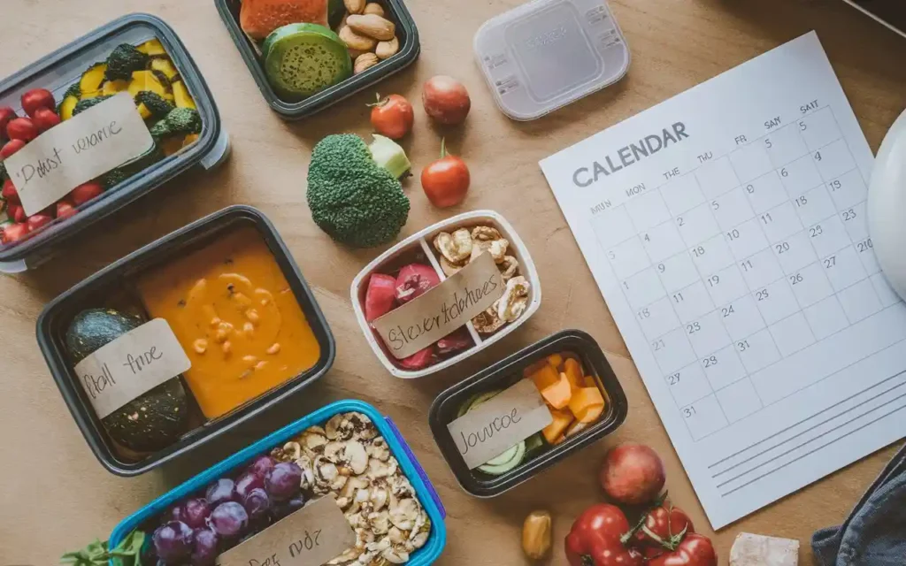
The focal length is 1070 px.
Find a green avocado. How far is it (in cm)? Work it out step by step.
Location: (142, 410)
Edge pixels: (82, 310), (167, 445)
Span in the image = sqrt((167 - 82)**2 + (445 - 310)**2) = 160 px
True span ~ 10.6 cm
Depth = focal length * true span / span in the image = 1070 * 10.6 / 160 = 70.9 cm
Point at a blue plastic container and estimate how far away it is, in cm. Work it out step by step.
Location: (287, 435)
Edge pixels: (118, 524), (425, 476)
Span in the image = sqrt((425 - 118)**2 + (524 - 476)**2) = 311 px
True span ~ 21.1 cm
Depth = focal length * true span / span in the image = 1070 * 21.1 / 311 = 72.6 cm
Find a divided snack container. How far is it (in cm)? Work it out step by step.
Location: (126, 279)
Edge pixels: (62, 393), (295, 265)
Span in the image = sqrt((295 - 62)**2 + (393 - 265)**2) = 266 px
True span ~ 18.0 cm
Depth = focal length * true span / span in the image = 1070 * 18.0 / 266 = 72.4 cm
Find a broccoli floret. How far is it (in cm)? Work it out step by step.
Location: (357, 189)
Edge pixels: (342, 134), (373, 246)
Span in the image = sqrt((373 - 342)**2 + (246 - 134)**2) = 116 px
True span ~ 7.9 cm
Depth = focal length * true span / span in the image = 1070 * 7.9 / 116 = 72.9 cm
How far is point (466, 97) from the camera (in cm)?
76.9
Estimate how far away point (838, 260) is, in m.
0.78
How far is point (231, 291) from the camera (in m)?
0.74
